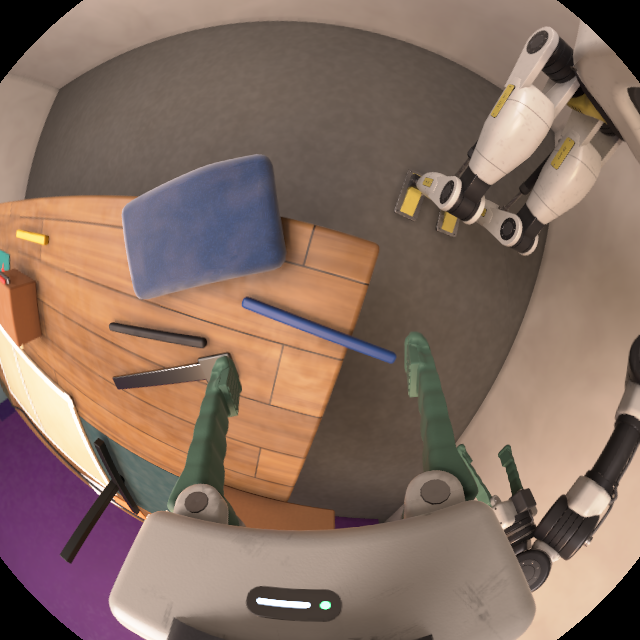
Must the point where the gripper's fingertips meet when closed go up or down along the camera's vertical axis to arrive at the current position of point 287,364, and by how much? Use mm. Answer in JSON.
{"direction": "down", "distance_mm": 25}

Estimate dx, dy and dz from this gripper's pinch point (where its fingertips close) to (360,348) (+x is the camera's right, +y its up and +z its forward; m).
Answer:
(0.048, -0.001, 0.106)

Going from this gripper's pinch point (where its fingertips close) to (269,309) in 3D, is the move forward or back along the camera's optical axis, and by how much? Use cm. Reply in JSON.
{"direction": "forward", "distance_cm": 9.6}

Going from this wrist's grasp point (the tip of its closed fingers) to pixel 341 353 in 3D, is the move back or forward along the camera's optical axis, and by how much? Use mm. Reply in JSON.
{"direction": "forward", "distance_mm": 124}

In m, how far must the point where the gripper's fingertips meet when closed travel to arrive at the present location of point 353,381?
1.05

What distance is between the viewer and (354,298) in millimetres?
277

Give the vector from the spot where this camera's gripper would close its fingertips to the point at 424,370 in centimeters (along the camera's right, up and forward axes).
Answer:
(5.9, 0.4, -5.0)

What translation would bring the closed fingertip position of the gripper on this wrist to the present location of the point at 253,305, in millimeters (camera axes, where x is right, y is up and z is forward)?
(-76, 49, 95)

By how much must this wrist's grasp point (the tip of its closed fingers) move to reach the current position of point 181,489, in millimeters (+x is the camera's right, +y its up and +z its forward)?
(-51, -31, -111)

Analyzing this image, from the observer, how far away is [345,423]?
1.25m

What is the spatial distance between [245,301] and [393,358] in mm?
190

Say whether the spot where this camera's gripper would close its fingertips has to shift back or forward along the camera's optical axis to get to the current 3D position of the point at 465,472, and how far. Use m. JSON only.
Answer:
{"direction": "back", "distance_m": 0.117}

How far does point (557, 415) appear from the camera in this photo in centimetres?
63.8

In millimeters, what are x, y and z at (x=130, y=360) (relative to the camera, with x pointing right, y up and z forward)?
(-326, -70, 319)

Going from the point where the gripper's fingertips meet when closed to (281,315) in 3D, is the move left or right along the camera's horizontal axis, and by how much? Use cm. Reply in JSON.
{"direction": "left", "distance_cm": 4.3}

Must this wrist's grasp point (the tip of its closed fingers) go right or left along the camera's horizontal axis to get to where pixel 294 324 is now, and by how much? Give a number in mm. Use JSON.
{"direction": "left", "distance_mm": 29}

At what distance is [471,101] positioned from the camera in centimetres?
69.8

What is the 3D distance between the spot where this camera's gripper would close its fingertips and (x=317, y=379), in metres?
0.14
